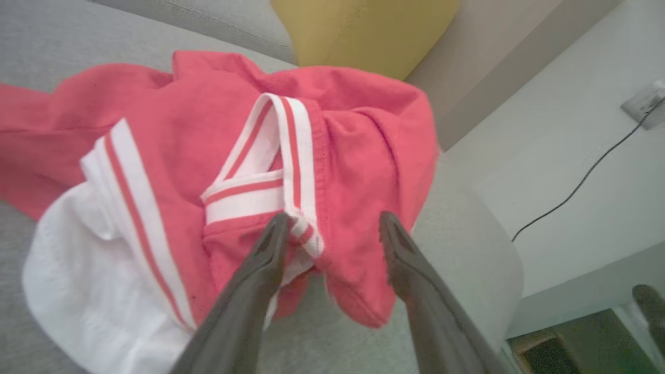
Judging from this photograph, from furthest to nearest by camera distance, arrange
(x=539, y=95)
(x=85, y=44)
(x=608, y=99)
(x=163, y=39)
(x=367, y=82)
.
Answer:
(x=539, y=95) > (x=608, y=99) > (x=163, y=39) > (x=85, y=44) > (x=367, y=82)

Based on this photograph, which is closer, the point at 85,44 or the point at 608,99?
the point at 85,44

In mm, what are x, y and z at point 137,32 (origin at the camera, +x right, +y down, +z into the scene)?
(-185, -157, 230)

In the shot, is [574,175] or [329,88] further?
[574,175]

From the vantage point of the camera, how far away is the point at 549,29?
0.604m

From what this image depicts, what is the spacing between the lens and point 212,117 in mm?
134

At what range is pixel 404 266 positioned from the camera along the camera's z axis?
0.079 m

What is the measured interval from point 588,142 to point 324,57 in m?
0.755

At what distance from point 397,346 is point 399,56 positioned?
2.268 ft

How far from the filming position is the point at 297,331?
15.4cm

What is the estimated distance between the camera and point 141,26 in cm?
24.1

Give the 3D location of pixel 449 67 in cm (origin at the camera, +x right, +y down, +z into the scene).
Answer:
(31.2, -34.8, 66.5)

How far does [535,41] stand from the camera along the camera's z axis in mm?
617

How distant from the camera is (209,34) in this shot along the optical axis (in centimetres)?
43.1

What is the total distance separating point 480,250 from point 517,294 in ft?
0.337

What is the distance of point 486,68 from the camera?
621mm

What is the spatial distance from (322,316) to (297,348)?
0.027 meters
